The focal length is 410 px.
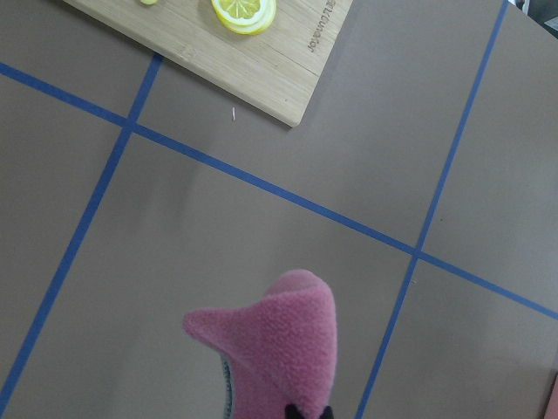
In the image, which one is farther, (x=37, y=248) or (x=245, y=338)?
(x=37, y=248)

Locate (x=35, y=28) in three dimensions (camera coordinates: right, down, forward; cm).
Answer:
(-23.5, -17.7, 38.9)

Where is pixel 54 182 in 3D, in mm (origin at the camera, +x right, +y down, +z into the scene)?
(-220, -28, 397)

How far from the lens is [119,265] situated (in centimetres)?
41.9

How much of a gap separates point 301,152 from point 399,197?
0.496 feet

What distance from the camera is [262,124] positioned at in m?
0.47

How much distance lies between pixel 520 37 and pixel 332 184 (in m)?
0.39

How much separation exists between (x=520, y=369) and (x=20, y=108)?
74.2 centimetres

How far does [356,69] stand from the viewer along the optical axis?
1.672 ft

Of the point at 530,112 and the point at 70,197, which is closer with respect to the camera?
the point at 70,197

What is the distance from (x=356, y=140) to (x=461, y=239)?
21.5 cm

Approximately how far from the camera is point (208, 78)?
1.440 feet

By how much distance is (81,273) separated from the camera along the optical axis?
407mm

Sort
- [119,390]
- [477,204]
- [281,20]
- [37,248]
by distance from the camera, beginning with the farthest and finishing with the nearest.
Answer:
[477,204] → [281,20] → [119,390] → [37,248]

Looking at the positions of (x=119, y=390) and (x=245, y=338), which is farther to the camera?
(x=119, y=390)

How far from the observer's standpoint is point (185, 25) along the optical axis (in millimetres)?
423

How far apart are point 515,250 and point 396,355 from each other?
0.25m

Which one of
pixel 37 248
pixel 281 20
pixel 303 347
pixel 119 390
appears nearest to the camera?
pixel 303 347

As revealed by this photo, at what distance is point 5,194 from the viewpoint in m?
0.38

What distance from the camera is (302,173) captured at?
1.600ft

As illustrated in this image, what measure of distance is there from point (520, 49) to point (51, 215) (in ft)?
2.19

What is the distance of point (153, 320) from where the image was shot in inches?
17.02

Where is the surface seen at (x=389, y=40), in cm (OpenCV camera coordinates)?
(14.2, -22.2, 52.5)
